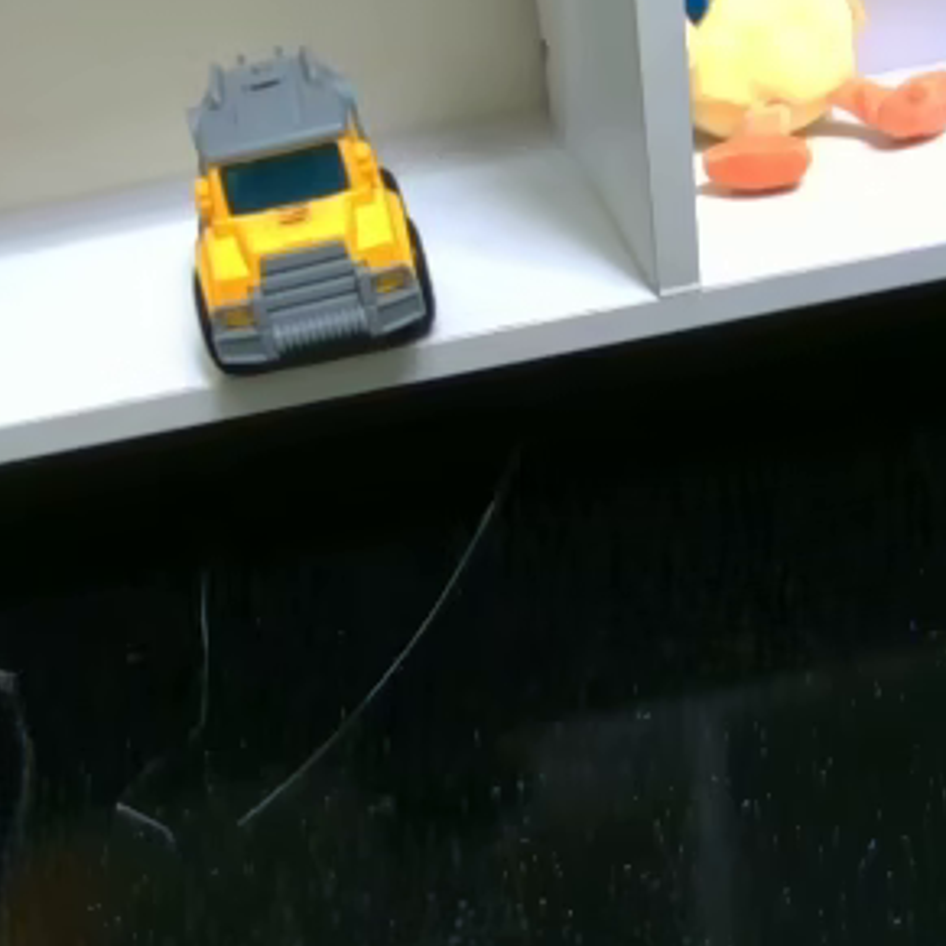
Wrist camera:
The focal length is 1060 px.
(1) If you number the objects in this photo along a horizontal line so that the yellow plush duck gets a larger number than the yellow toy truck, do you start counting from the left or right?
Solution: Left
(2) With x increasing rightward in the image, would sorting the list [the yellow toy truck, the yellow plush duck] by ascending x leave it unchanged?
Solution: Yes
